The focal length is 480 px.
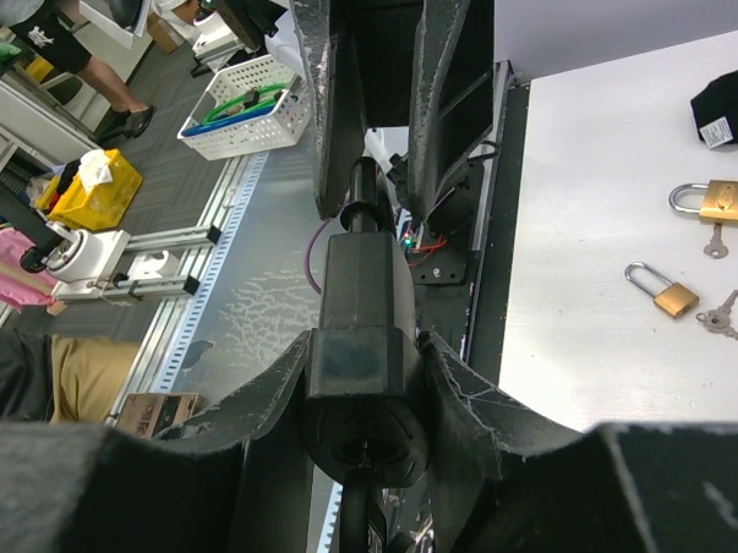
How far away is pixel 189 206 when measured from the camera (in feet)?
8.690

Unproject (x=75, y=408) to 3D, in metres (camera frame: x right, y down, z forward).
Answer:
(-0.576, 0.258, 0.933)

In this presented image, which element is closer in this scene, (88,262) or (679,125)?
(679,125)

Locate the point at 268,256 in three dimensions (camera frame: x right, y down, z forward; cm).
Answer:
(-16.6, -3.3, 79.8)

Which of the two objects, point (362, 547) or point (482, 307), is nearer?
point (362, 547)

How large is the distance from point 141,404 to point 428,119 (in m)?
0.738

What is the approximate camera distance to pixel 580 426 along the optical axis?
0.449 metres

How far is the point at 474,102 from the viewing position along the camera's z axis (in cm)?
19.2

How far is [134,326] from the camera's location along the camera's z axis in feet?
7.745

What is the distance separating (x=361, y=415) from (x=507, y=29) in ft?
2.556

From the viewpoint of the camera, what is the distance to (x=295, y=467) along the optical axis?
98mm

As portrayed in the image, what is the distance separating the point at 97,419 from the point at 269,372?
999 mm

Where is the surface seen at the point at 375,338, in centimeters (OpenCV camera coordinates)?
(0.1, 1.3, 9.7)

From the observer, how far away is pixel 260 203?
0.887 metres

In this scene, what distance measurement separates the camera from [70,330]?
2.636 metres

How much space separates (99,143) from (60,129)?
0.562 metres

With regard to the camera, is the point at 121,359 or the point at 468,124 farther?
the point at 121,359

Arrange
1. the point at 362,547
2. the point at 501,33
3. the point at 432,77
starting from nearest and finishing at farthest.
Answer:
1. the point at 362,547
2. the point at 432,77
3. the point at 501,33

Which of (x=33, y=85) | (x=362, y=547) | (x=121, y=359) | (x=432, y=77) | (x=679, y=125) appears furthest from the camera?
(x=33, y=85)

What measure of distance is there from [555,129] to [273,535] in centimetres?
67.8

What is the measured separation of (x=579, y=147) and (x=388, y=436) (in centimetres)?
61.6

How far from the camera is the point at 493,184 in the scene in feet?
2.138

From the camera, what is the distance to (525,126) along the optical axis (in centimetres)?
67.8
